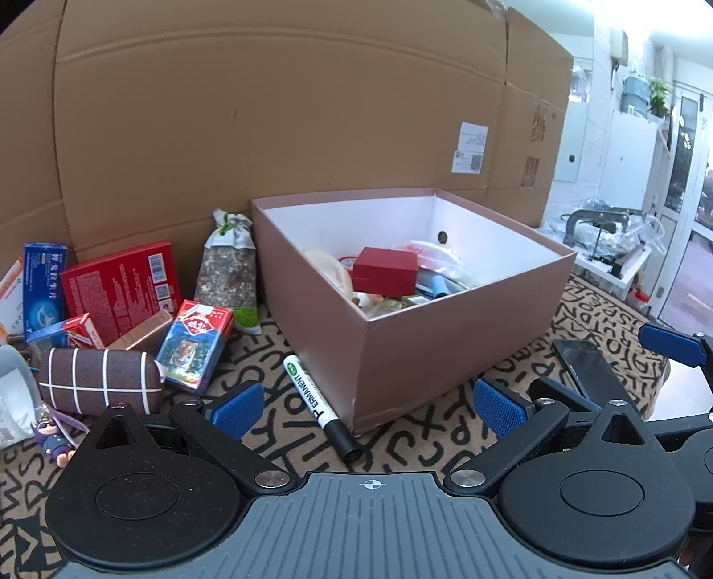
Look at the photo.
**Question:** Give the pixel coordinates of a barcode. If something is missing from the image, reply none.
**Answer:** [157, 268]

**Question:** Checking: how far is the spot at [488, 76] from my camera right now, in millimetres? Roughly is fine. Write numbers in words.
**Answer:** Four hundred fifty-six millimetres.

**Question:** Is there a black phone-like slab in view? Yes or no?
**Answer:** Yes.

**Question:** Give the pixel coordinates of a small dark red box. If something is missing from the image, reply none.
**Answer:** [386, 267]

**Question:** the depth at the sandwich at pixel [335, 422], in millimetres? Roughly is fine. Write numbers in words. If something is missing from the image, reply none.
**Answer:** none

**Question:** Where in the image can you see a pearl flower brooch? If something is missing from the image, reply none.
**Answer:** none

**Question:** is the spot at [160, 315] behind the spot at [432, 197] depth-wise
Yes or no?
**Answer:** No.

